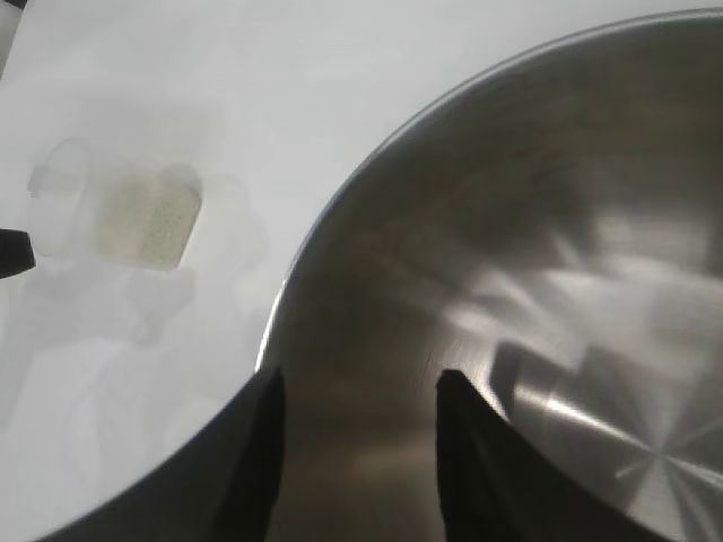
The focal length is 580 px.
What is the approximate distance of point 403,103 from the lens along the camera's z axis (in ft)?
1.10

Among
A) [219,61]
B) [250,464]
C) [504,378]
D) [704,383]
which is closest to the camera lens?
[250,464]

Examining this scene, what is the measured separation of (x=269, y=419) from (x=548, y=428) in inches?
7.23

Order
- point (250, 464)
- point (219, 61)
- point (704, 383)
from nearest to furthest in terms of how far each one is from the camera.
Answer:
point (250, 464) → point (704, 383) → point (219, 61)

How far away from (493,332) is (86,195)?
277 millimetres

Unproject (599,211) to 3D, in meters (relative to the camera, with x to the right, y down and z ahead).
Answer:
(0.104, -0.021, 0.258)

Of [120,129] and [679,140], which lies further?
[120,129]

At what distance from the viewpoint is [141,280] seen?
449mm

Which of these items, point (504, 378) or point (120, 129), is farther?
point (120, 129)

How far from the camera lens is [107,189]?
1.292 feet

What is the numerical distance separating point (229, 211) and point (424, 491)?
0.23m

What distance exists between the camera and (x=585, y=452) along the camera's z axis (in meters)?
0.24

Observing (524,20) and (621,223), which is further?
(524,20)

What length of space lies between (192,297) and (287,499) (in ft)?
0.58

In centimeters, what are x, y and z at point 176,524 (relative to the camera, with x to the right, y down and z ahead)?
(-2.1, 3.0, 6.7)

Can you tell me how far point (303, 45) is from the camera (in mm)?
405

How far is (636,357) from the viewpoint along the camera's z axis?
237 mm

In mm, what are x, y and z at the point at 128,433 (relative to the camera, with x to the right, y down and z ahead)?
(-168, 124, 414)

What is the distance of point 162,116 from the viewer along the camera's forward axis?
48.8 centimetres

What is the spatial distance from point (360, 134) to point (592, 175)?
0.14 meters

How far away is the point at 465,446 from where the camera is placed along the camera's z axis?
96mm

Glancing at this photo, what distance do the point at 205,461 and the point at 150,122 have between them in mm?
467

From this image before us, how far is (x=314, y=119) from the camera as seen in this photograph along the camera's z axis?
0.38m
